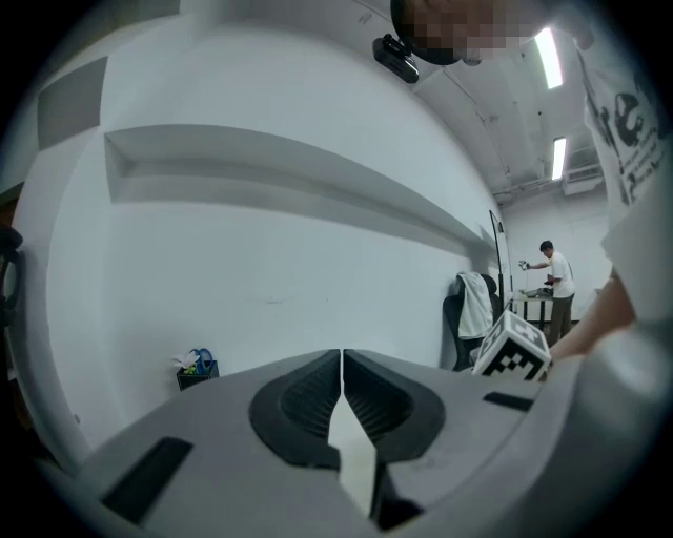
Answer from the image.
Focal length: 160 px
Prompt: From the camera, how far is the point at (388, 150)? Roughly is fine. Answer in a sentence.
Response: That's 0.55 m.

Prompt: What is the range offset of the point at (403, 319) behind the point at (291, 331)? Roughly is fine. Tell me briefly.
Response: by 0.25 m

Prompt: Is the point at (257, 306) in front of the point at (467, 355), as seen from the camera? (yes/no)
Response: Yes

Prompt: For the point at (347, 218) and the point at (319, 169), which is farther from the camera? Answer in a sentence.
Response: The point at (347, 218) is farther.

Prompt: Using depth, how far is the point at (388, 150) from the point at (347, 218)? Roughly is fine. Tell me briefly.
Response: Roughly 0.34 m.

